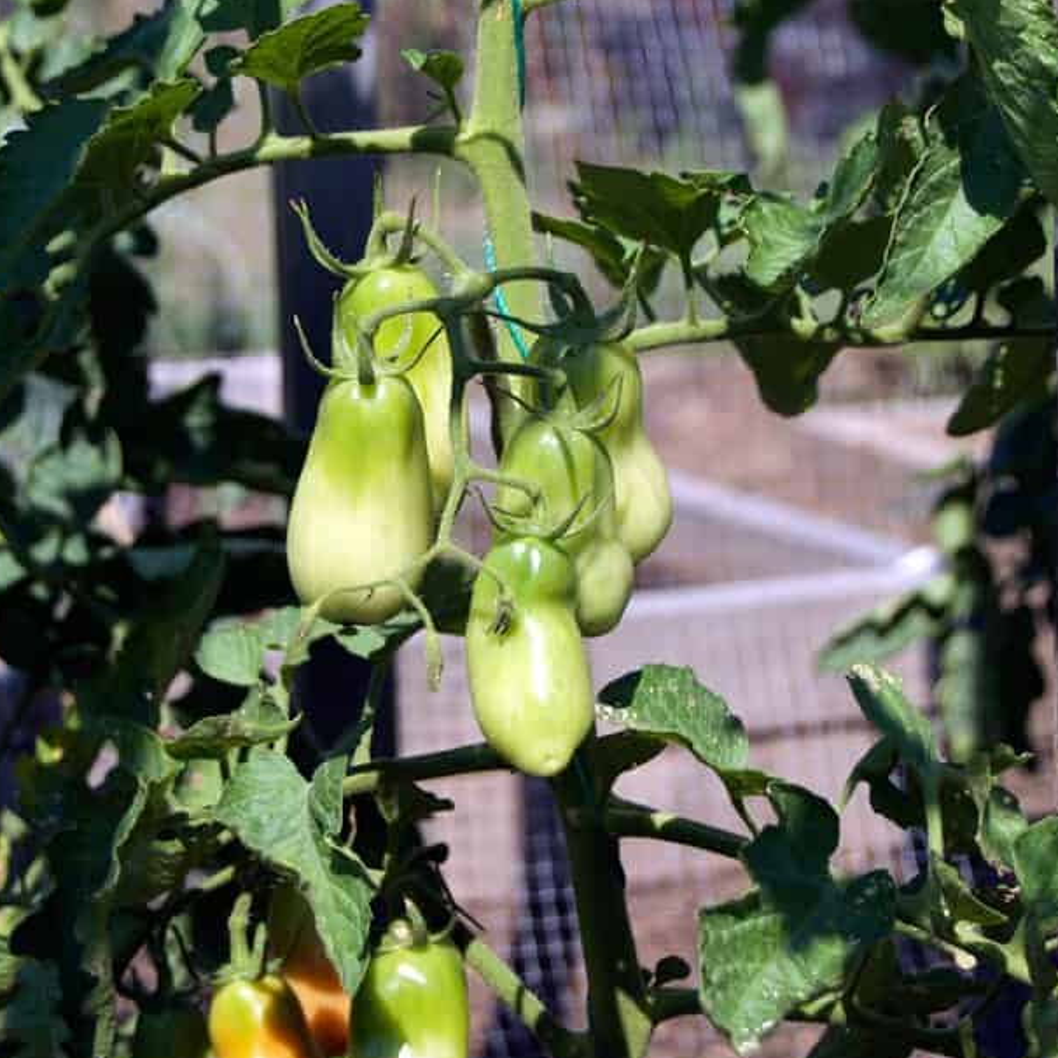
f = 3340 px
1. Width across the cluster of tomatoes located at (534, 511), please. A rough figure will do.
Close to 0.09m.
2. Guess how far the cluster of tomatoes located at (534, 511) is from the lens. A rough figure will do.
That's 0.78m.
